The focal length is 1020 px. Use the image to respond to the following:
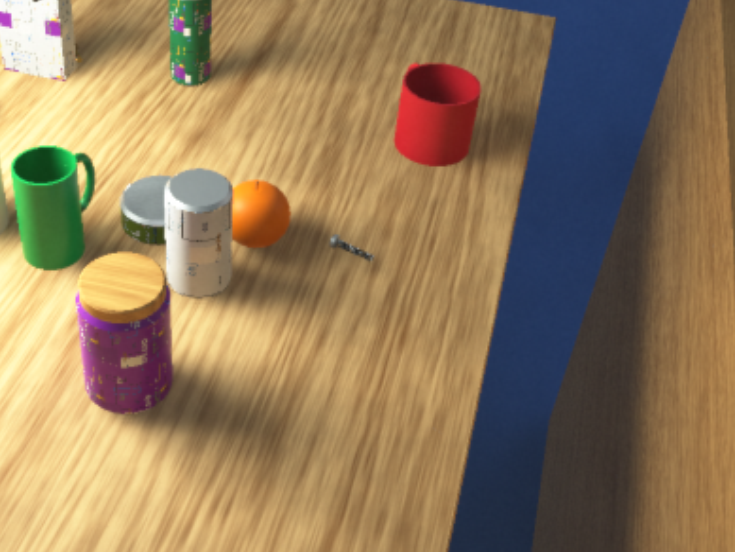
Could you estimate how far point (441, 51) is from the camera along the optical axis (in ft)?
4.672

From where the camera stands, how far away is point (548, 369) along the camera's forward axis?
2.208 meters

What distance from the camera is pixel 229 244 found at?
100.5 cm

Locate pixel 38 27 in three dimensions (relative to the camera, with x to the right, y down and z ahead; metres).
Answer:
(-0.414, -0.313, 1.237)

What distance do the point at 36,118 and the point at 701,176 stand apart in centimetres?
76.5

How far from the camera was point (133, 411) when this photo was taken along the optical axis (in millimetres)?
907

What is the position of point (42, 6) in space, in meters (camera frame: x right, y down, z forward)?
(-0.402, -0.333, 1.214)

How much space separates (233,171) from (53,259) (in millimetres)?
253

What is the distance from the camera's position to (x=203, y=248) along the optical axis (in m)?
0.978

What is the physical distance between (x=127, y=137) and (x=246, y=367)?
1.287ft

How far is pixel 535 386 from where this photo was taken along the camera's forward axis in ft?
7.119

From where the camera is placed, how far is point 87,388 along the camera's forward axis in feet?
2.985

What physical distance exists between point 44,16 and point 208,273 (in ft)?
1.513

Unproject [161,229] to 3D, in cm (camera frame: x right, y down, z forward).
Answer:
(-21.6, -4.8, 106.0)

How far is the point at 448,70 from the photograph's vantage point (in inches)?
48.76

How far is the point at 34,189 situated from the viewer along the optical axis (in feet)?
3.152
